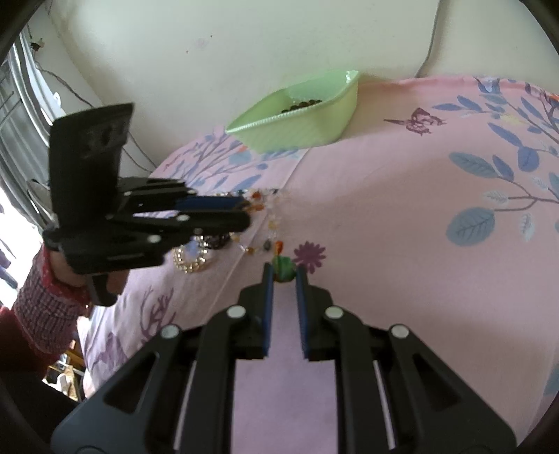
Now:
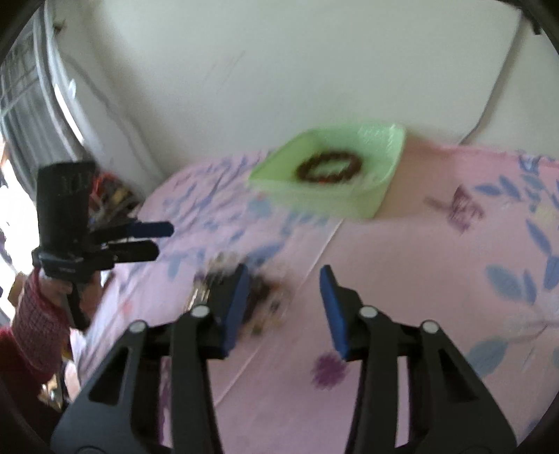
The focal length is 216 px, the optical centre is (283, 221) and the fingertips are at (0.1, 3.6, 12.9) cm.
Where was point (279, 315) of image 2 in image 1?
[260, 226]
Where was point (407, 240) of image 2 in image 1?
[369, 147]
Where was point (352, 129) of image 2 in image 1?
[315, 80]
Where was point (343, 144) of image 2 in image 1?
[308, 96]
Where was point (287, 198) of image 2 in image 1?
[261, 142]
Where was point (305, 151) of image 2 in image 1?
[275, 108]
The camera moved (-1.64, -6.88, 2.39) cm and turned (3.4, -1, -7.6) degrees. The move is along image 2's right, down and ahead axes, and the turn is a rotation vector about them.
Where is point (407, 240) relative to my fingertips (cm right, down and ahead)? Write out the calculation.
In image 1: (369, 147)
Lens distortion: too large to triangulate
Depth by eye: about 17.6 cm
Right of the camera: about 11.5 cm
Down from the camera: about 1.8 cm
Offset = (right, down, depth) - fingertips = (11.5, 1.8, 17.6) - (0.1, 3.6, 12.9) = (11.4, -1.8, 4.7) cm
Would the fingertips close on that exact spot? no
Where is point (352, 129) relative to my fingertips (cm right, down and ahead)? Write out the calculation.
In image 1: (315, 80)
Lens distortion: too large to triangulate
Depth by eye: about 29.9 cm
Right of the camera: about 10.7 cm
Down from the camera: about -14.1 cm
Offset = (right, down, depth) - fingertips = (10.7, -14.1, 29.9) - (0.1, 3.6, 12.9) = (10.6, -17.7, 17.0) cm
Would the fingertips close on that exact spot? no
